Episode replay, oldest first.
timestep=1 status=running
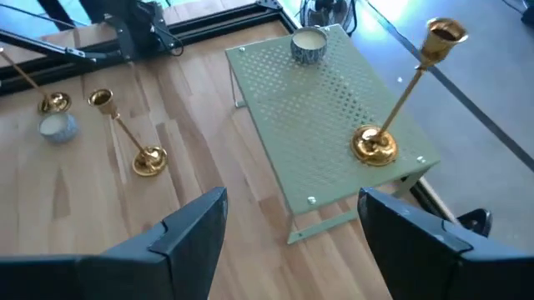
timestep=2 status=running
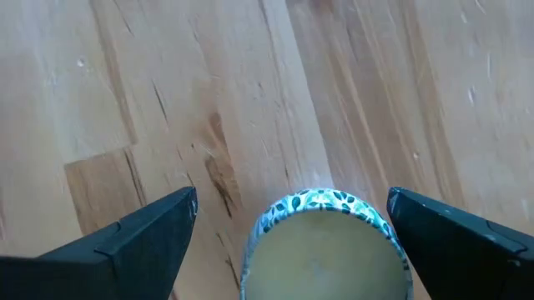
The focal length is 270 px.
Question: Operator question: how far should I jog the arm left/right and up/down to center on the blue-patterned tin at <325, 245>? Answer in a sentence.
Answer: It needs 0.009 metres right and 0.012 metres down.

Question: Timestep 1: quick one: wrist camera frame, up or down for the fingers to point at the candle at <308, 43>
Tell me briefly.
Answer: Looks like up.

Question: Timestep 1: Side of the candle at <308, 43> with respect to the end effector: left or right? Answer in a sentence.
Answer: Pretty sure it's right.

